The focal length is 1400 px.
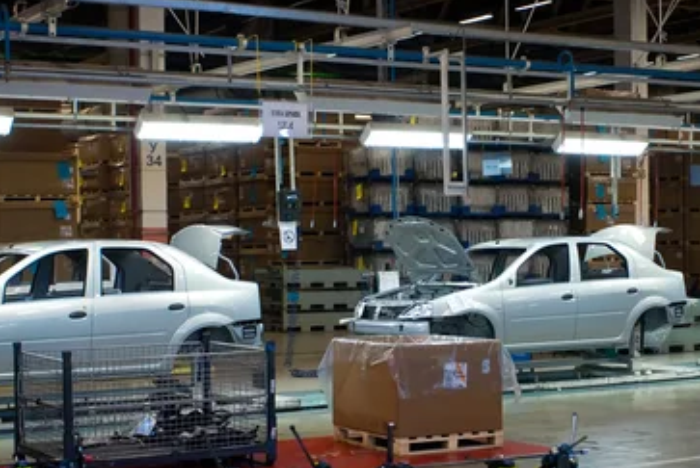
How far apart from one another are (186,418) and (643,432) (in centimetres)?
457

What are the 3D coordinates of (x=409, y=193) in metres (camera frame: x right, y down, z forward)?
(0.91, -0.61, 21.16)

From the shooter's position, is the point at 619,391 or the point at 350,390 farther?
the point at 619,391

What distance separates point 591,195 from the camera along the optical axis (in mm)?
22240

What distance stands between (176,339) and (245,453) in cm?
451

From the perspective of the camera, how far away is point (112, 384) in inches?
334

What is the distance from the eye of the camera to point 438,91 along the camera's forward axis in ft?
47.8

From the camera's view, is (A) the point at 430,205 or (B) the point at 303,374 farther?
(A) the point at 430,205

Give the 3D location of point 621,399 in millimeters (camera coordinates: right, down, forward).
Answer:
(2765, 1686, 14041)

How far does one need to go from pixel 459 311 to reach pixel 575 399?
1.51 metres

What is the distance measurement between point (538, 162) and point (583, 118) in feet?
20.1

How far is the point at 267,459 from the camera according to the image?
8812 mm

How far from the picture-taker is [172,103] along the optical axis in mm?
15020

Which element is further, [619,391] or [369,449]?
[619,391]

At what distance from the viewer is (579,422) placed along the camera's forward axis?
12218 millimetres

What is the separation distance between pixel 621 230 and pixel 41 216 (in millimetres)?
6927

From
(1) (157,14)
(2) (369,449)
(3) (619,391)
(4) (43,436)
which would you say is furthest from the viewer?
(1) (157,14)

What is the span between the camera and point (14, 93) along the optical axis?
12.5 metres

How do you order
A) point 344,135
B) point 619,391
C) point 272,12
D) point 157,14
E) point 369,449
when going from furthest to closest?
point 344,135 → point 157,14 → point 619,391 → point 272,12 → point 369,449

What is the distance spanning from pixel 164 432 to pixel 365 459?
1478mm

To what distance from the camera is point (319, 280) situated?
70.5 feet

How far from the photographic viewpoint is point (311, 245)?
21763 millimetres

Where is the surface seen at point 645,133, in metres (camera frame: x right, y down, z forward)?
(3.81, -1.30, 17.95)
